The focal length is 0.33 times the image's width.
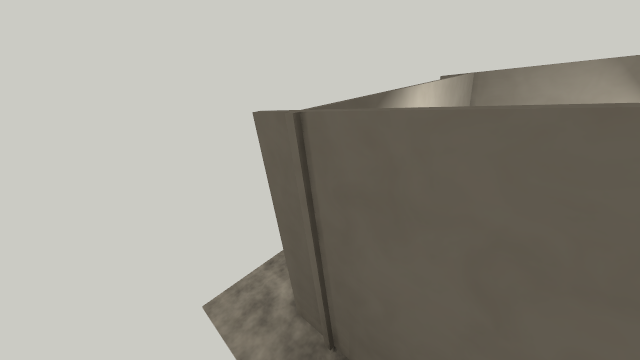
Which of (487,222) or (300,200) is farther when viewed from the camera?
(300,200)

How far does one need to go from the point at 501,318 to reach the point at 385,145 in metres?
0.948

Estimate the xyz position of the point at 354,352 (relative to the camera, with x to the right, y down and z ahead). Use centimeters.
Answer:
(32.4, 162.2, 213.3)

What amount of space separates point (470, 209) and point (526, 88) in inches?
173.43

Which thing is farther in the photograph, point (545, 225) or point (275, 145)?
point (275, 145)

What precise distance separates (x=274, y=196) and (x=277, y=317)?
166.3cm

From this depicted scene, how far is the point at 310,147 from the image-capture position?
1515mm

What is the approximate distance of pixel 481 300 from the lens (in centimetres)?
106.7

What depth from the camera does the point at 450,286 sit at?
1156mm

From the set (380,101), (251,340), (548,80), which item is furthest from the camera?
(548,80)

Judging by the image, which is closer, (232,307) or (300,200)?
(300,200)

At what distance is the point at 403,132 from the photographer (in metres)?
1.035

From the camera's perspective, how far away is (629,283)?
707 millimetres

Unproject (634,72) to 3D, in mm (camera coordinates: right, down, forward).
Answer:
(4263, -1457, 3075)

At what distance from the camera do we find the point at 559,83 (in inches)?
140.65

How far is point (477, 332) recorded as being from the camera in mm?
1143

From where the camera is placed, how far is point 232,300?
307.7 cm

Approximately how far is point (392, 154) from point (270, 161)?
113.5 cm

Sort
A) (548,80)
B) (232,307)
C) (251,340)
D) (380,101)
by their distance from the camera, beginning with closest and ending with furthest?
(380,101) < (251,340) < (232,307) < (548,80)

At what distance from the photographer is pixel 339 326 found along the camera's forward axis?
215.4cm

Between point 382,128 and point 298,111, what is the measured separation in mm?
619

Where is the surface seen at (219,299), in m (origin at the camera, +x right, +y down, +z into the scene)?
(-1.381, 1.642, 3.117)

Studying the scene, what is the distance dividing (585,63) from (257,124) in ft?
15.790
